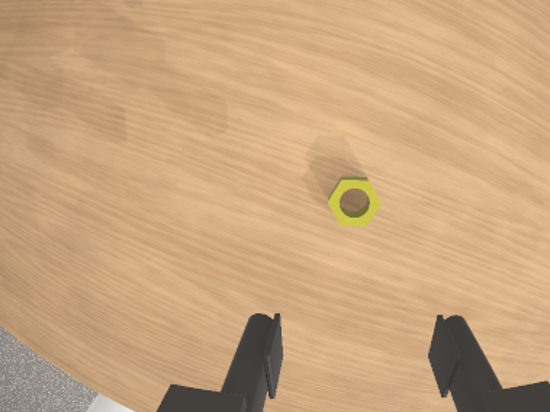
Please compare the spot at pixel <76, 7> and the spot at pixel <456, 32> and say which is nearer to the camera. the spot at pixel <456, 32>
I'd like to know which is nearer the camera: the spot at pixel <203, 231> or the nut at <357, 215>. the nut at <357, 215>
how far away is the spot at pixel <63, 199> from the camera in this shot 223 mm
which is deeper the spot at pixel <502, 370> or the spot at pixel <50, 411> the spot at pixel <50, 411>
